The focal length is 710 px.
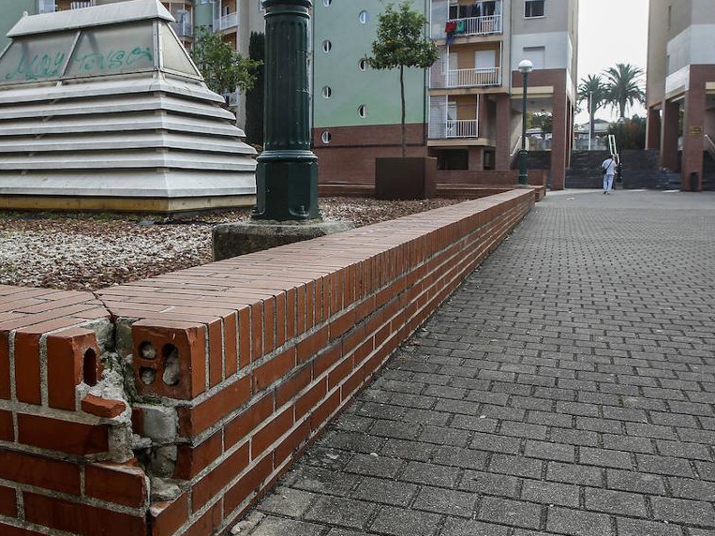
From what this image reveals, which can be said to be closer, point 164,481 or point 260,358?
point 164,481

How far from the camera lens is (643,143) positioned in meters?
65.8

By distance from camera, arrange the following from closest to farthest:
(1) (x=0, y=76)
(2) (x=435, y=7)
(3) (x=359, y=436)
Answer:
(3) (x=359, y=436) → (1) (x=0, y=76) → (2) (x=435, y=7)

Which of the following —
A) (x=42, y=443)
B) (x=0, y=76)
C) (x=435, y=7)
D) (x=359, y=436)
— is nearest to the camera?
(x=42, y=443)

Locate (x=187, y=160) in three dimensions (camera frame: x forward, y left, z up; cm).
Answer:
(950, 232, 147)

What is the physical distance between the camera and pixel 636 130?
225 feet

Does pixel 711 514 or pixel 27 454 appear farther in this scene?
pixel 711 514

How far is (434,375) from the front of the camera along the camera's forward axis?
3798 millimetres

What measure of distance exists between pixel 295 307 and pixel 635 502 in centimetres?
131

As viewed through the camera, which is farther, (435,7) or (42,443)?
(435,7)

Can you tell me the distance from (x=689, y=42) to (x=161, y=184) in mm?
37295

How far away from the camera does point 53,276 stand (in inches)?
174

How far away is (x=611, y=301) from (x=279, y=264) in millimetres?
3858

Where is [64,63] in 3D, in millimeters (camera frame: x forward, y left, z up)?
(10675, 4601, 3212)

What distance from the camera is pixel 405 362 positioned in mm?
4009

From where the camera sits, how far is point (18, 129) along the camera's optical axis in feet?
33.8

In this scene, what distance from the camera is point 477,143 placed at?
130 ft

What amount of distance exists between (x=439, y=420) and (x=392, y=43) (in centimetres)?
2480

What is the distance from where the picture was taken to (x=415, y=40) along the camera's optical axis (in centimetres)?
2654

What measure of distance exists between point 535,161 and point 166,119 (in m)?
37.5

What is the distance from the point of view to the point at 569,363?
416 cm

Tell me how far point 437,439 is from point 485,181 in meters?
23.0

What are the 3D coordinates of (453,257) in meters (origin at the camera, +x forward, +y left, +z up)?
(6.00, -0.79, 0.09)
